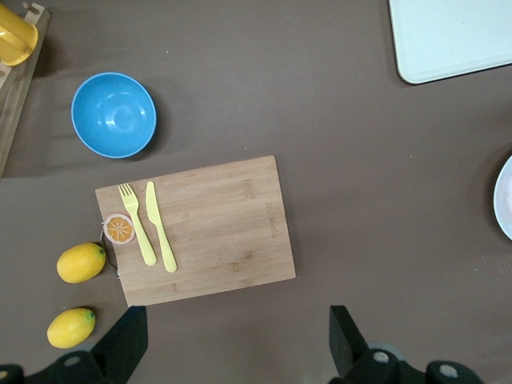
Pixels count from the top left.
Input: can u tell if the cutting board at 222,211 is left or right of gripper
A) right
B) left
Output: B
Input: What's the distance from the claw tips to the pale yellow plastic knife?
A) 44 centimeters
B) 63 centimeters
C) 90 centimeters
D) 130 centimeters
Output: A
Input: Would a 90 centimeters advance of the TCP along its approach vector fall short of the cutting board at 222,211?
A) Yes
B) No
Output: B
